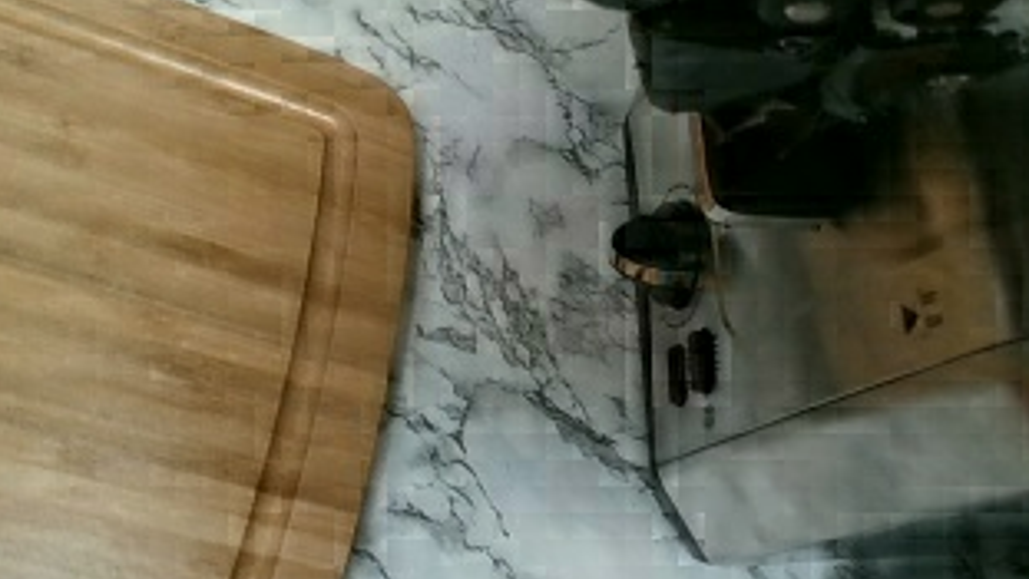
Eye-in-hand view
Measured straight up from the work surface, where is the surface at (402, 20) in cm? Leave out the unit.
0.0
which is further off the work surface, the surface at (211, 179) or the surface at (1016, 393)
surface at (1016, 393)
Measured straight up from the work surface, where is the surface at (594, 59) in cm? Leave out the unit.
0.0
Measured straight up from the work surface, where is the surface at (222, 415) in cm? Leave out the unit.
1.7
